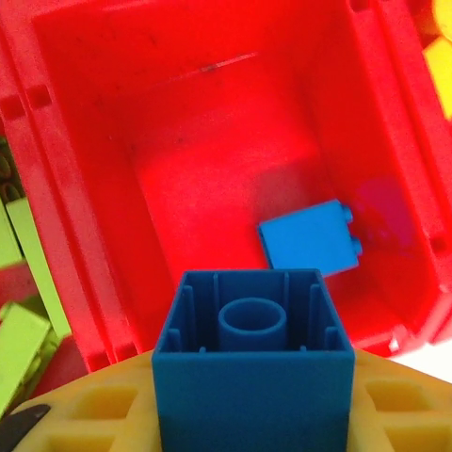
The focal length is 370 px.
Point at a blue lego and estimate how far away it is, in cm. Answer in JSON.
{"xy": [252, 358], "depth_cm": 5.7}
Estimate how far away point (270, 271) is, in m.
0.09
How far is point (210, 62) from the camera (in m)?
0.19
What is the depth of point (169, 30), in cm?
15.0
